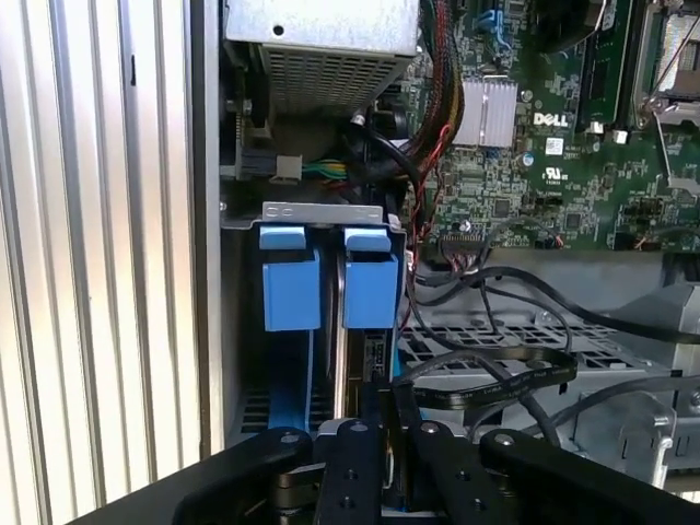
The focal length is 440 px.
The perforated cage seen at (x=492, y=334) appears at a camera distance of 0.309 m.
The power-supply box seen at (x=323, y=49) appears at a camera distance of 0.140 m.
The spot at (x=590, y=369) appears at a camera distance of 0.257 m.
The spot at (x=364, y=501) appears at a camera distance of 0.075 m.
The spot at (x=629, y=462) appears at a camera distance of 0.215 m.
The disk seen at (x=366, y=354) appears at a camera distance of 0.175 m.
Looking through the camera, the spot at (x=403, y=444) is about 0.111 m away.
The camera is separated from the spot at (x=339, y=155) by 0.266 m.
